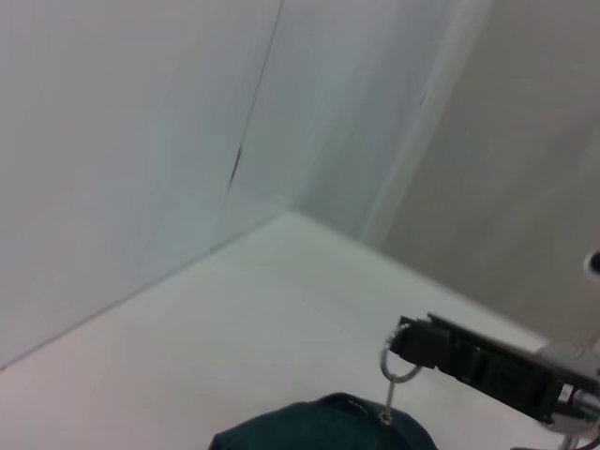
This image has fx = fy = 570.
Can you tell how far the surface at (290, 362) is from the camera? 57.6 cm
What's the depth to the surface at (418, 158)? 141.1 cm
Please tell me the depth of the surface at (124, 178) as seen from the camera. 47.2 cm
